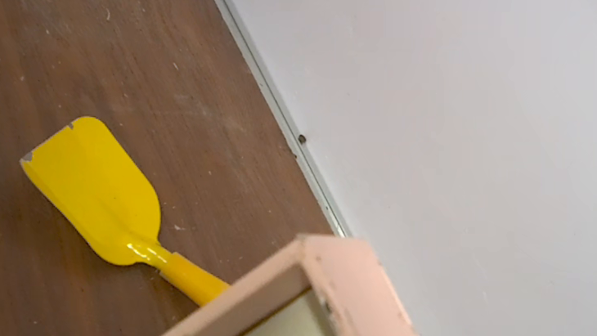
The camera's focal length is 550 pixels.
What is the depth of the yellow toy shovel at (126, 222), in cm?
37.8
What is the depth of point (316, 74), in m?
0.573
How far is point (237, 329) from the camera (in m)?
0.120
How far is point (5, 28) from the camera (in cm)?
41.5
